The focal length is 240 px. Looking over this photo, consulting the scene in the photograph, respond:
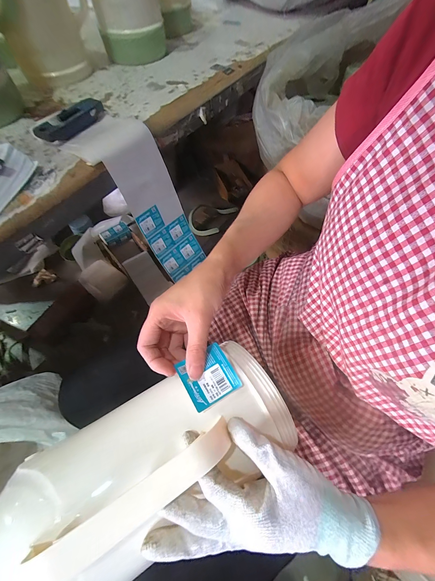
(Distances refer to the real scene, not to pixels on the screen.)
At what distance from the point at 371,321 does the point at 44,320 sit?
100.0cm

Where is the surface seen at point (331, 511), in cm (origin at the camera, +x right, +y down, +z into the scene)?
(9.4, 18.2, 19.9)

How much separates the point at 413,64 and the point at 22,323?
1.303 m

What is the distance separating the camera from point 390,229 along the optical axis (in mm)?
192

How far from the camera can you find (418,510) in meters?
0.222

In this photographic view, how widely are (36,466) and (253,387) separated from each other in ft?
0.763

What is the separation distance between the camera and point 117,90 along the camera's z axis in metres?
0.532

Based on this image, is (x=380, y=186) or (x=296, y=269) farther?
(x=296, y=269)

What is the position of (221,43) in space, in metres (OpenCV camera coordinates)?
(0.013, -0.751, 0.731)

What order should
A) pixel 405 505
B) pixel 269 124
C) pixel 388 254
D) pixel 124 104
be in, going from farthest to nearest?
pixel 269 124, pixel 124 104, pixel 405 505, pixel 388 254

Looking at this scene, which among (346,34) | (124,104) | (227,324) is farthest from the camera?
(346,34)

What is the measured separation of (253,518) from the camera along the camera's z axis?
7.48 inches

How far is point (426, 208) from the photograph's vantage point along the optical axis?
0.174 meters

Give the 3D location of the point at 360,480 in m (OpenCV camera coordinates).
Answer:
(0.179, 0.238, 0.303)

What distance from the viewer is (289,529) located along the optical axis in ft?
0.620

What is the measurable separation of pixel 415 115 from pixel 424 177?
0.159ft

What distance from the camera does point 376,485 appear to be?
0.316 m

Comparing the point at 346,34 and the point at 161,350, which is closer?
the point at 161,350

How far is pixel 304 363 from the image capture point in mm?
320

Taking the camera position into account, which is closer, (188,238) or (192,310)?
(192,310)

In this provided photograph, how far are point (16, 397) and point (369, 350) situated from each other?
1.590 feet

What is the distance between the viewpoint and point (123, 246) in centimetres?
107.7

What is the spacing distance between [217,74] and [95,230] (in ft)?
2.712
